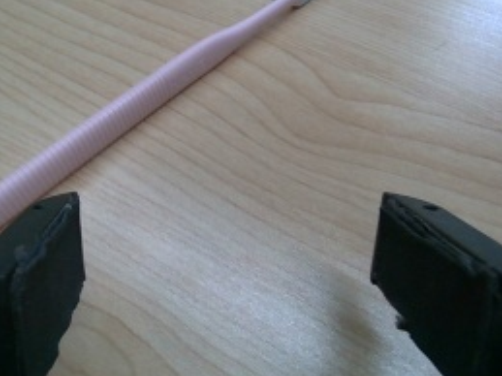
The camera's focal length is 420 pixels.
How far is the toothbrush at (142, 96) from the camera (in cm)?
14.9
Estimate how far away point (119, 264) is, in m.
0.127
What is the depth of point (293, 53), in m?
0.170
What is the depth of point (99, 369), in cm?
11.2
